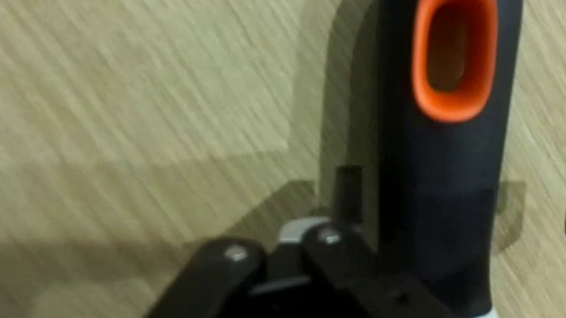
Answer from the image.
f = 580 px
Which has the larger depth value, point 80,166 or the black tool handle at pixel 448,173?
Looks like point 80,166.
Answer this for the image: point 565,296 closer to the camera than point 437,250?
No
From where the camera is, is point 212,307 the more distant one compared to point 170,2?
No
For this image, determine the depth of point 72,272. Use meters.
That's 0.210m.
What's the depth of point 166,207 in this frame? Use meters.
I'd estimate 0.198m.
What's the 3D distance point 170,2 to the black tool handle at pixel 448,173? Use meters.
Close to 0.094m.
